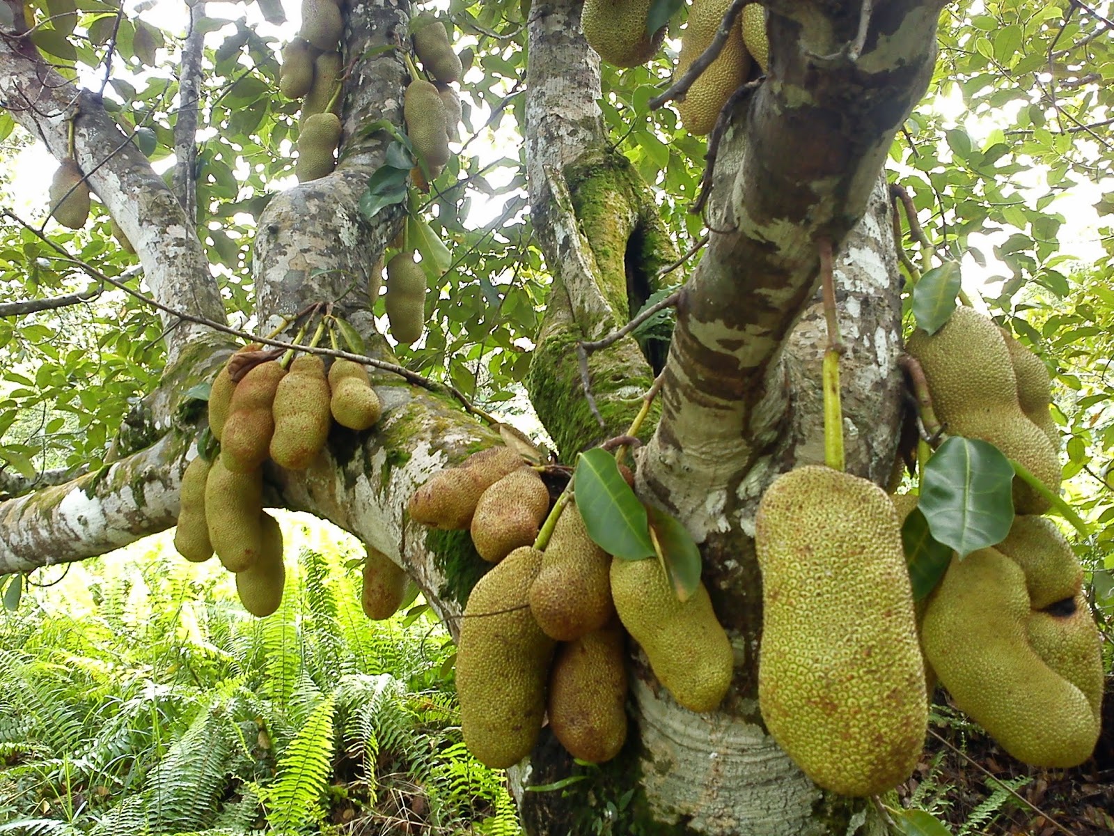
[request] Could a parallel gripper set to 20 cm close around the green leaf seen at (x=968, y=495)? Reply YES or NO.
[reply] YES
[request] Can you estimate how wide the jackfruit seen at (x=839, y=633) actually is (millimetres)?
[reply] 155 mm
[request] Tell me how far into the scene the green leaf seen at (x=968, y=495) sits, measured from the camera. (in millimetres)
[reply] 1029 mm
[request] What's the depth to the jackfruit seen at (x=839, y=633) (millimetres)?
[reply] 924 mm
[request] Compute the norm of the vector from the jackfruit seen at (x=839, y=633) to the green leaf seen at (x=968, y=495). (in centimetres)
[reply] 24.3 cm
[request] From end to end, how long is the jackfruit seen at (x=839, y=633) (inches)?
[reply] 13.2 in
